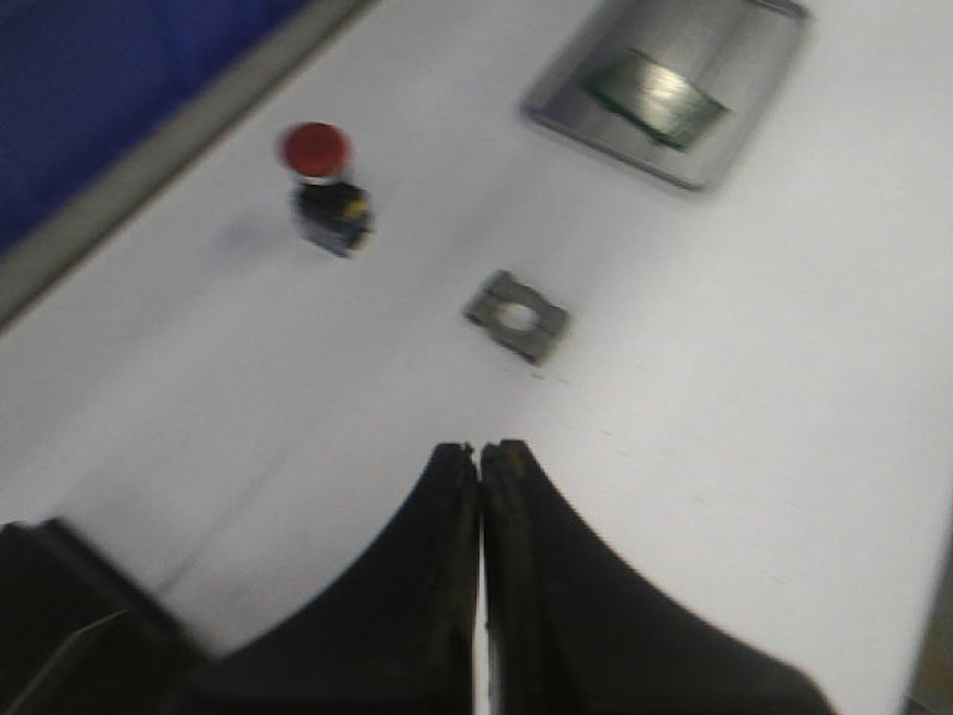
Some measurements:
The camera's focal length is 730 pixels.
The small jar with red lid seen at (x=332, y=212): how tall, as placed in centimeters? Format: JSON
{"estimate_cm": 8.0}
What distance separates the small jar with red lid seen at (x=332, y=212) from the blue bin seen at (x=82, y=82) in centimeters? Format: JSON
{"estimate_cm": 15.0}
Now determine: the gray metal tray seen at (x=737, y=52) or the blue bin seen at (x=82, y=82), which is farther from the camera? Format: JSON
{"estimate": "gray metal tray"}
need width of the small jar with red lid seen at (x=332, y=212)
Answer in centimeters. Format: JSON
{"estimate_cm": 3.7}
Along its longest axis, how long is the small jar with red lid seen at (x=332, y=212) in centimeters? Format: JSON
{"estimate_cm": 8.5}
